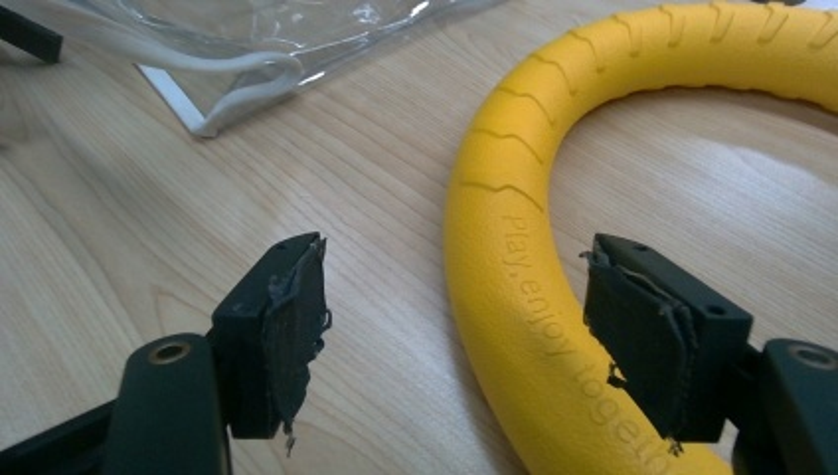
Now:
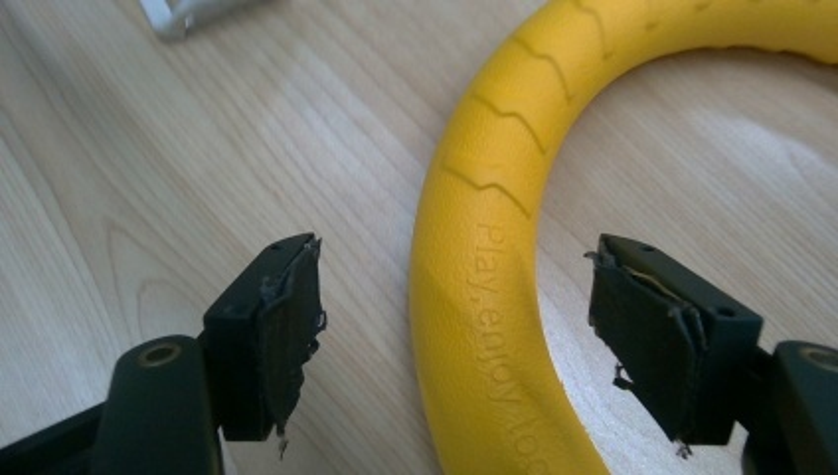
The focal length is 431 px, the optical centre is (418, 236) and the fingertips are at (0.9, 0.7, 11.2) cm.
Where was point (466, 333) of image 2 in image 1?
[513, 302]
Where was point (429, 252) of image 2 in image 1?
[461, 246]
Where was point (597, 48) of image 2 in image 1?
[564, 87]
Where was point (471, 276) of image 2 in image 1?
[505, 256]
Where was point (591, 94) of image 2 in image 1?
[568, 122]
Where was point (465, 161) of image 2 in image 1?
[479, 174]
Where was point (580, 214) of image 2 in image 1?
[581, 224]
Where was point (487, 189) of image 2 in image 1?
[502, 190]
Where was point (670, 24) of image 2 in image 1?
[615, 68]
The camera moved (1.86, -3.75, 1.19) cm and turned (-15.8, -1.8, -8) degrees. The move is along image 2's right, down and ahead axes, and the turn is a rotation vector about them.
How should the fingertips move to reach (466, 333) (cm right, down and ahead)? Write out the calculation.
In image 1: (513, 302)
Lens distortion: small
Corrected for the turn = (513, 302) rotated by (15.8, 1.8, 8) degrees = (525, 196)
Shift in y = 196 − 333 = -137 px
Pixels from centre = 196 − 236 = -40 px
Depth = (focal length × move down − pixels from centre × move ahead) ÷ shift = (431 × (-3.75) − (-40) × 1.19) ÷ (-137) = (-1616.25 − (-47.6)) ÷ (-137) = -1568.65 ÷ (-137) = 11.5 cm
Right of the camera = (x − centre x) × depth ÷ focal length = (466 − 418) × 11.5 ÷ 431 = 1.3 cm
Down from the camera = (y − centre y) × depth ÷ focal length = (333 − 236) × 11.5 ÷ 431 = 2.6 cm
Offset = (right, down, depth) − fingertips = (1.3, 2.6, 11.5) − (0.9, 0.7, 11.2) = (0.4, 1.9, 0.3) cm
Would closing now pinch that exact spot? no
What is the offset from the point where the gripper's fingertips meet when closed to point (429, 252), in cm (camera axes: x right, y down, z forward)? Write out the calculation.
In image 1: (461, 246)
Lens distortion: small
Corrected for the turn = (461, 246) rotated by (15.8, 1.8, 8) degrees = (483, 132)
Shift in y = 132 − 252 = -120 px
Pixels from centre = 132 − 236 = -104 px
Depth = (focal length × move down − pixels from centre × move ahead) ÷ shift = (431 × (-3.75) − (-104) × 1.19) ÷ (-120) = (-1616.25 − (-123.76)) ÷ (-120) = -1492.49 ÷ (-120) = 12.4 cm
Right of the camera = (x − centre x) × depth ÷ focal length = (429 − 418) × 12.4 ÷ 431 = 0.3 cm
Down from the camera = (y − centre y) × depth ÷ focal length = (252 − 236) × 12.4 ÷ 431 = 0.5 cm
Offset = (right, down, depth) − fingertips = (0.3, 0.5, 12.4) − (0.9, 0.7, 11.2) = (-0.6, -0.2, 1.2) cm
Would closing now pinch that exact spot? maybe
